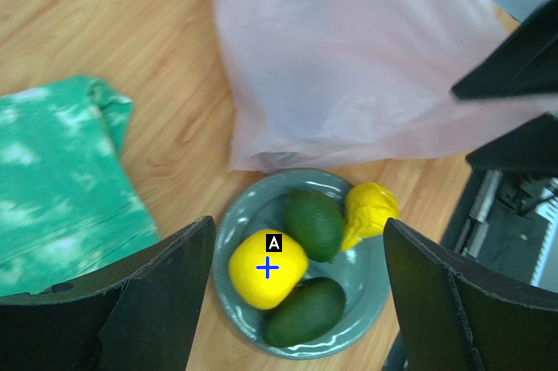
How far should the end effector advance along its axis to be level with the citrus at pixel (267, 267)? Looks like 6.7 cm.
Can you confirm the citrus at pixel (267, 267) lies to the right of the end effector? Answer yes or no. No
